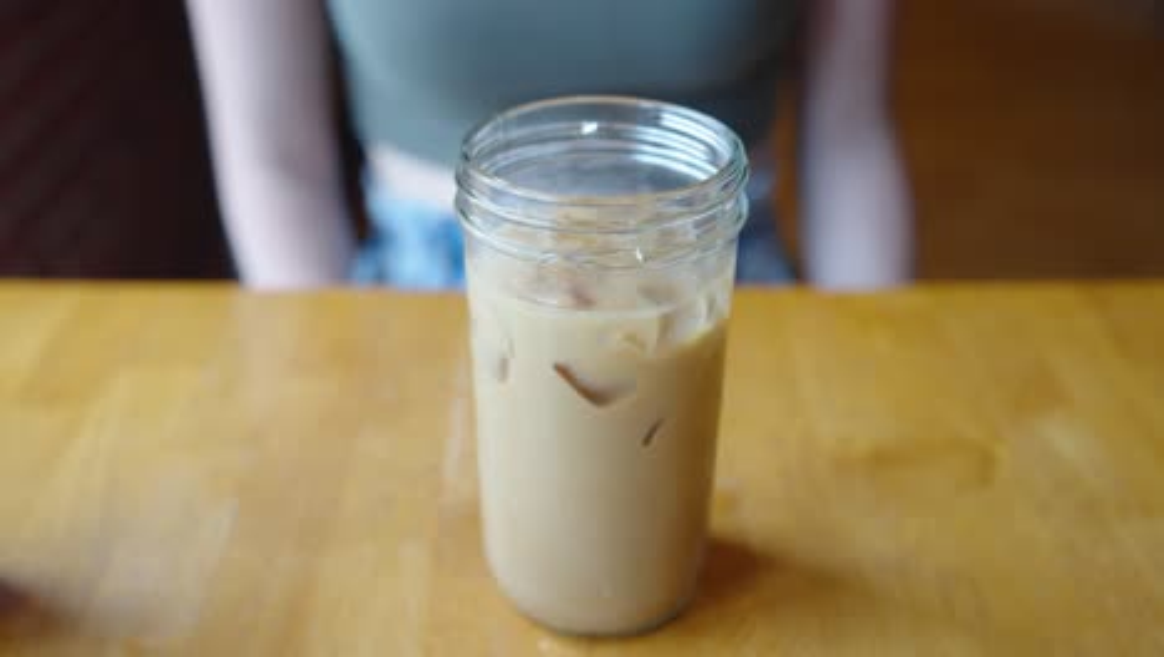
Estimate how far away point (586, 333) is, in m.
0.459
